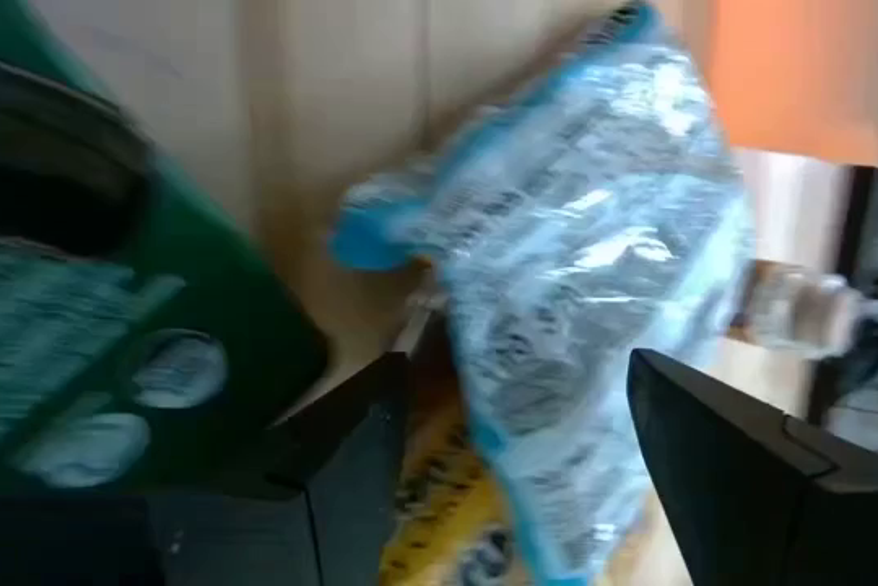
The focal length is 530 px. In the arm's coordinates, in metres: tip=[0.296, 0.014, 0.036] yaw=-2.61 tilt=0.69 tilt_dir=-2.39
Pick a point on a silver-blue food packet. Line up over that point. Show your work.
Silver-blue food packet: pixel (589, 327)
Going straight down, the gripper lands at: (520, 372)
Gap right in the picture ≈ 0.021 m
Gap up in the picture ≈ 0.006 m
Picture right, in the arm's axes = (cos(yaw), sin(yaw)) = (cos(-2.61), sin(-2.61)) = (-0.862, -0.507)
Picture up, in the arm's axes = (-sin(yaw), cos(yaw)) = (0.507, -0.862)
Move = gap right · picture right + gap up · picture up = 0.021 · (-0.862, -0.507) + 0.006 · (0.507, -0.862) = (-0.015, -0.016) m
Goal = tip + move = (0.296, 0.014) + (-0.015, -0.016) = (0.281, -0.002) m
Length of the move = √((-0.015)² + (-0.016)²) = 0.022 m
Already lined up (within 0.02 m)? 0.022 ≥ 0.02, so no
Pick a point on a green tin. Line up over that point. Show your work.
Green tin: pixel (101, 391)
Going straight down, the gripper lands at: (520, 372)
Gap right in the picture ≈ -0.070 m
Gap up in the picture ≈ 0.009 m, ignoring height (the point only appears below the landing spot because of the viewpoint)
Picture right, in the arm's axes = (cos(yaw), sin(yaw)) = (cos(-2.61), sin(-2.61)) = (-0.862, -0.507)
Picture up, in the arm's axes = (-sin(yaw), cos(yaw)) = (0.507, -0.862)
Move = gap right · picture right + gap up · picture up = -0.070 · (-0.862, -0.507) + 0.009 · (0.507, -0.862) = (0.065, 0.028) m
Goal = tip + move = (0.296, 0.014) + (0.065, 0.028) = (0.361, 0.042) m
Length of the move = √(0.065² + 0.028²) = 0.071 m
Already lined up (within 0.02 m)? 0.071 ≥ 0.02, so no
